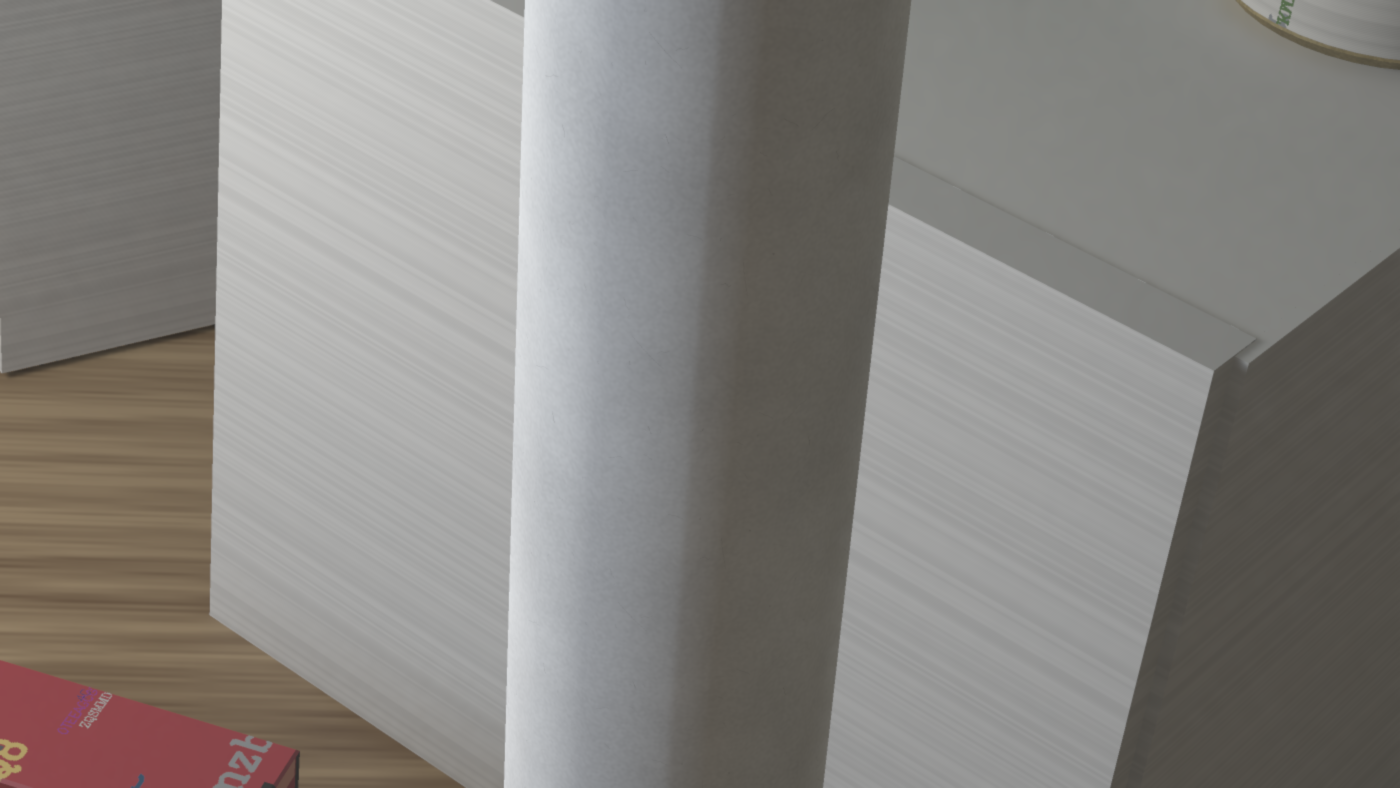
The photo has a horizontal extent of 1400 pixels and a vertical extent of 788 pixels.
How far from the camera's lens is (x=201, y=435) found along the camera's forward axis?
102.5cm

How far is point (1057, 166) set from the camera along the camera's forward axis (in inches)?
28.72

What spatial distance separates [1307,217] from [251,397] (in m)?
0.320

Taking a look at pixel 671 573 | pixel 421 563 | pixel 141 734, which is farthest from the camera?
pixel 421 563

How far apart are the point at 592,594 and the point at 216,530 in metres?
0.459

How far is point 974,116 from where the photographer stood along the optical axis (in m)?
0.744

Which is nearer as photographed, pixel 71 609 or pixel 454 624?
pixel 454 624

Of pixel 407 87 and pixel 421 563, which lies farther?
pixel 421 563

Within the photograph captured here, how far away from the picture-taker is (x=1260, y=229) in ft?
2.351

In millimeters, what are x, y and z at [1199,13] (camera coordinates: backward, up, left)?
(-799, 97, -127)

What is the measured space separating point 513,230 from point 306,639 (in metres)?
0.188

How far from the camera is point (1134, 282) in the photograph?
692 mm

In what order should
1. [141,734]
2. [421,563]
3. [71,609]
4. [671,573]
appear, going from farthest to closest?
[71,609]
[421,563]
[141,734]
[671,573]

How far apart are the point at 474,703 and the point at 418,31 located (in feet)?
0.670

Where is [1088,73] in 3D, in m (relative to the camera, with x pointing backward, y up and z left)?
(-0.767, 0.078, -0.095)

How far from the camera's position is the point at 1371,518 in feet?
2.608

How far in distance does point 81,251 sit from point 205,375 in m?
0.061

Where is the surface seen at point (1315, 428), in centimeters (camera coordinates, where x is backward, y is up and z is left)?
(-72.7, -0.8, -14.3)

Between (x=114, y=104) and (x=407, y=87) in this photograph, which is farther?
(x=114, y=104)

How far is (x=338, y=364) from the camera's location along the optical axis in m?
0.862

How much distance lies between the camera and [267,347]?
0.879 m

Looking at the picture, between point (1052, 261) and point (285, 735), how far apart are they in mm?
322

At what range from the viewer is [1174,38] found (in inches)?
30.96
